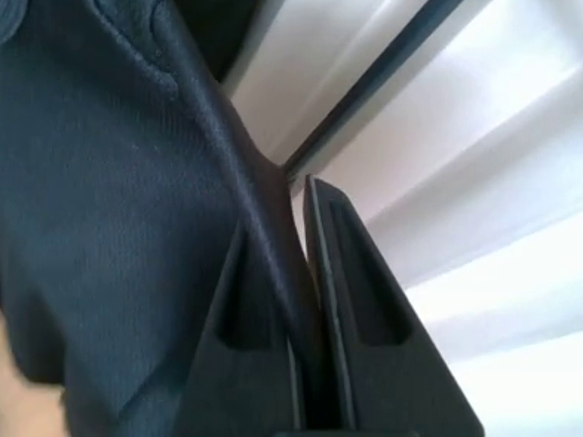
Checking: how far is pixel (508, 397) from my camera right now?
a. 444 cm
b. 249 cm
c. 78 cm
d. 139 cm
c. 78 cm
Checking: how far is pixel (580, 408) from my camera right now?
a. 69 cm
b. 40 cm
a. 69 cm
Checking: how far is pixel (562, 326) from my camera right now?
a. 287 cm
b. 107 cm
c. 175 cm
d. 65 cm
d. 65 cm
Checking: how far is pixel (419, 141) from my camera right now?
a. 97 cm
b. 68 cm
b. 68 cm
